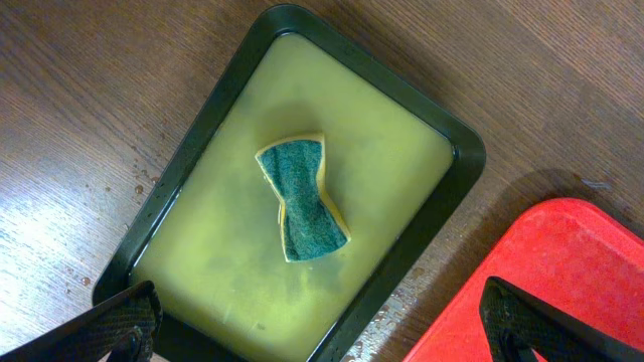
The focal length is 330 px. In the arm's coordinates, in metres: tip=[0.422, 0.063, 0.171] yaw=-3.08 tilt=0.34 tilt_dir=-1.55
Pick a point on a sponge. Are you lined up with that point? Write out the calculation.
Sponge: at (314, 231)
Spot straight below the gripper: (319, 202)
Error right in the picture ≈ -0.002 m
Error up in the picture ≈ -0.022 m
Picture right, in the arm's axes = (cos(yaw), sin(yaw)) = (cos(-3.08), sin(-3.08)) = (-0.998, -0.062)
Picture up, in the arm's axes = (-sin(yaw), cos(yaw)) = (0.062, -0.998)
Move = error right × picture right + error up × picture up = -0.002 × (-0.998, -0.062) + (-0.022) × (0.062, -0.998) = (0.001, 0.022) m
New position = tip + move = (0.422, 0.063) + (0.001, 0.022) = (0.423, 0.085) m
Distance to move = √(0.001² + 0.022²) = 0.022 m
Lined up (within 0.02 m)? 0.022 ≥ 0.02, so no
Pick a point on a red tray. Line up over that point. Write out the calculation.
Red tray: at (567, 254)
Spot straight below the gripper: (319, 202)
Error right in the picture ≈ 0.217 m
Error up in the picture ≈ -0.048 m
Picture right, in the arm's axes = (cos(yaw), sin(yaw)) = (cos(-3.08), sin(-3.08)) = (-0.998, -0.062)
Picture up, in the arm's axes = (-sin(yaw), cos(yaw)) = (0.062, -0.998)
Move = error right × picture right + error up × picture up = 0.217 × (-0.998, -0.062) + (-0.048) × (0.062, -0.998) = (-0.220, 0.034) m
New position = tip + move = (0.422, 0.063) + (-0.220, 0.034) = (0.202, 0.097) m
Distance to move = √((-0.220)² + 0.034²) = 0.223 m
Lined up to begin with (within 0.02 m)? 0.223 ≥ 0.02, so no
